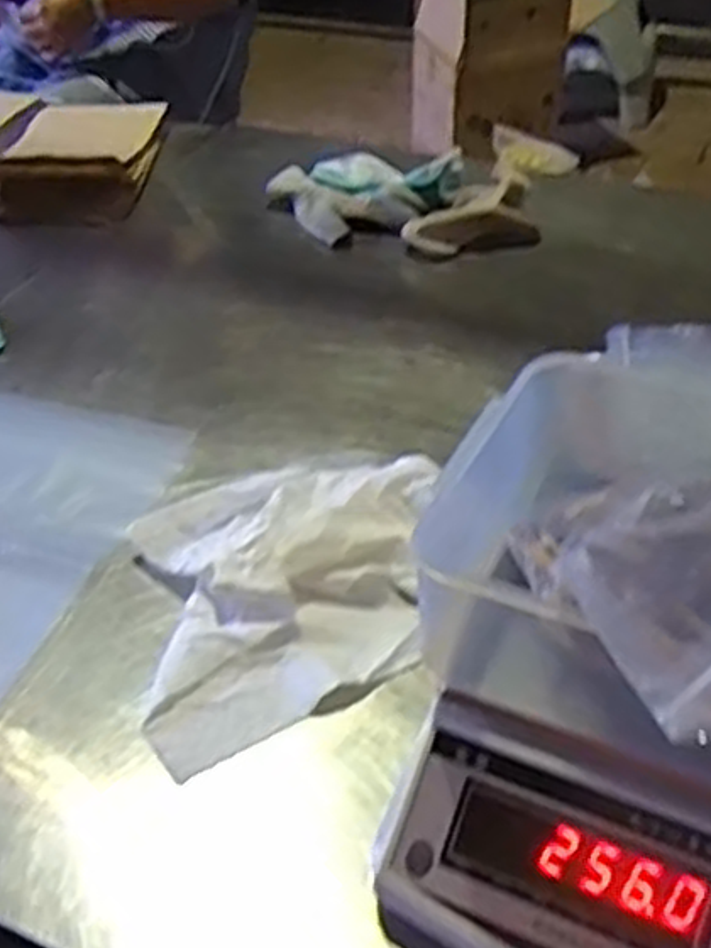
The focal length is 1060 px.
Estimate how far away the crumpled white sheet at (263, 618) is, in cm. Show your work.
Edge pixels: (426, 457), (175, 781)
Actual size ≈ 28.0 cm
Size in the image = √((426 - 175)² + (781 - 457)²) = 410 px
Depth = focal length × actual size / size in the image = 1060 × 28.0 / 410 = 72.4 cm
